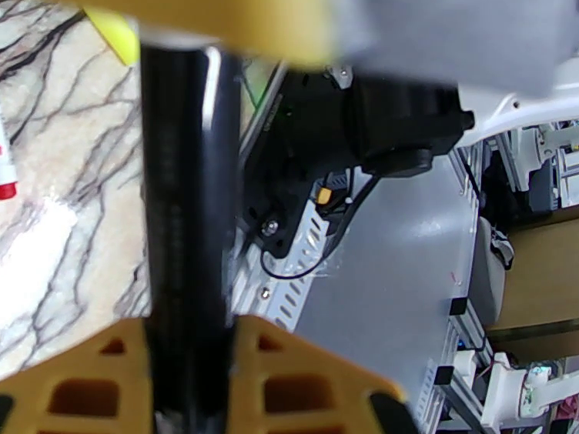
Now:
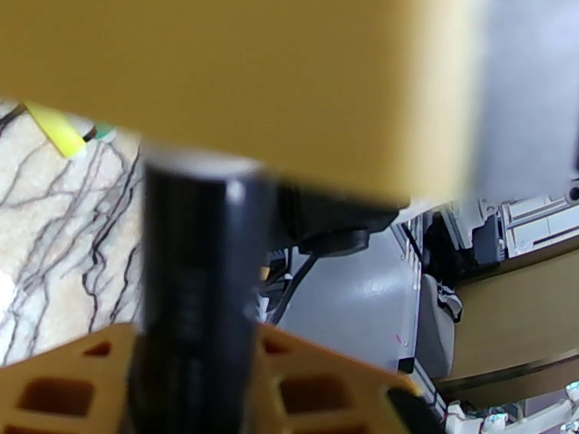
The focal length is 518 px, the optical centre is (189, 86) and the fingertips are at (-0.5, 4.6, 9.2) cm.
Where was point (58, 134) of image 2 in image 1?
[118, 41]
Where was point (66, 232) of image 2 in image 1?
[125, 141]
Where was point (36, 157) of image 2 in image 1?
[96, 64]
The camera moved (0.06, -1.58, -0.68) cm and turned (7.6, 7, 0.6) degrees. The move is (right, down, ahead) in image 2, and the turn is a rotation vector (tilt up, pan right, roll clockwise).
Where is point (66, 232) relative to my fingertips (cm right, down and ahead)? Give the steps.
In image 1: (125, 141)
Lens distortion: too large to triangulate
Depth ~ 29.8 cm
Right of the camera ~ -7.5 cm
Down from the camera ~ 8.8 cm
From the fingertips = (right, down, depth) - fingertips = (-7.5, 8.8, 29.8) - (-0.5, 4.6, 9.2) = (-7.0, 4.2, 20.6) cm
If I closed now, would that point be between the fingertips? no
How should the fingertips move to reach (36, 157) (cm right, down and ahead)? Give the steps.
In image 1: (96, 64)
Lens distortion: too large to triangulate
Depth ~ 30.0 cm
Right of the camera ~ -9.2 cm
Down from the camera ~ 4.3 cm
From the fingertips = (right, down, depth) - fingertips = (-9.2, 4.3, 30.0) - (-0.5, 4.6, 9.2) = (-8.7, -0.3, 20.8) cm
If I closed now, would that point be between the fingertips? no
